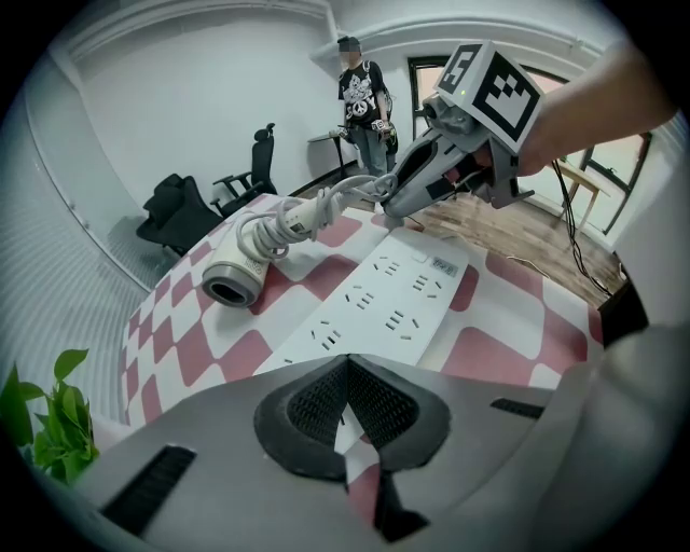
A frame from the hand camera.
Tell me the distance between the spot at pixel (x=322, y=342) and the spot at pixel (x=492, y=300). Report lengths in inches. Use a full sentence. distance from the spot at pixel (x=322, y=342) to the spot at pixel (x=492, y=300) is roughly 7.0 inches
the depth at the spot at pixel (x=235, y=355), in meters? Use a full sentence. In camera coordinates, the spot at pixel (x=235, y=355) has a depth of 0.153 meters.
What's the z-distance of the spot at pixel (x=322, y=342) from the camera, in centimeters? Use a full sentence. The spot at pixel (x=322, y=342) has a depth from the camera of 12.2 centimeters.
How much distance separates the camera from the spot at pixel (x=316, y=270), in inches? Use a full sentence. Along the camera's viewing axis, the spot at pixel (x=316, y=270) is 8.2 inches out.
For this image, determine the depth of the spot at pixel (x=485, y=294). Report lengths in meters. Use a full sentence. The depth of the spot at pixel (x=485, y=294) is 0.143 meters.
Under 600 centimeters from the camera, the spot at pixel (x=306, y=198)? yes
